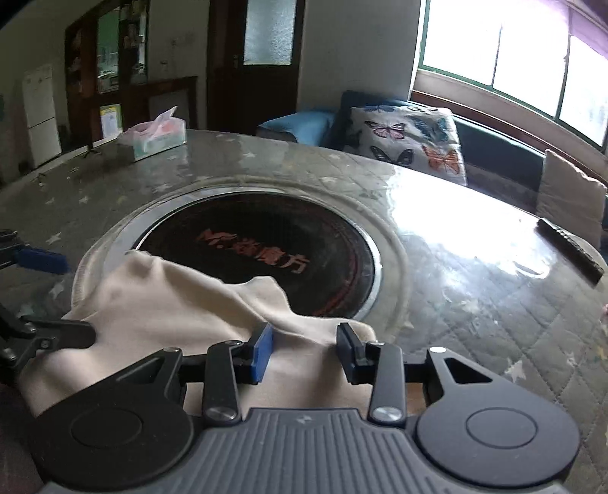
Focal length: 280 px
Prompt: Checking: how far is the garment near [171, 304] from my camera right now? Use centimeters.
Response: It's 17.0 cm away.

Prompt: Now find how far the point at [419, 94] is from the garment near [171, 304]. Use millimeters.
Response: My estimate is 2131 mm.

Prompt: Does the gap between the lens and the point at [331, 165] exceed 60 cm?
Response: no

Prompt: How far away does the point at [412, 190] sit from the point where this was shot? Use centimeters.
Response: Approximately 39.4 cm.

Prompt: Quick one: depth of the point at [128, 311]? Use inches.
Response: I'd say 6.2 in.

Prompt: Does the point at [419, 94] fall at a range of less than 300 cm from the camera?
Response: yes

